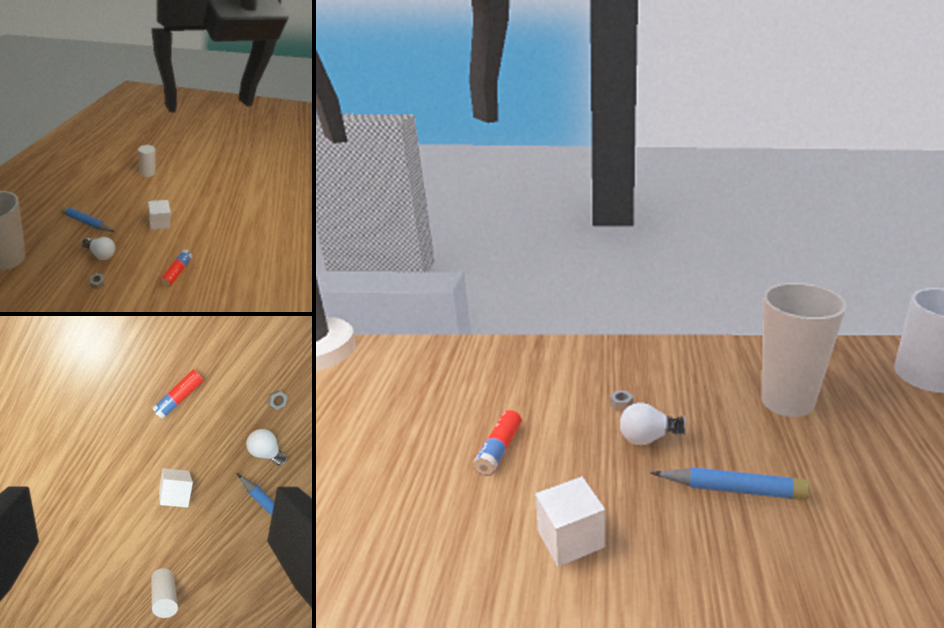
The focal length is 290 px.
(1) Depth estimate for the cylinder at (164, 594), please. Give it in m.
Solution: 0.412 m.
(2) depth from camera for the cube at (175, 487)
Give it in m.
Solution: 0.363 m.
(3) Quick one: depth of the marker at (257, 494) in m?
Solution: 0.393 m.
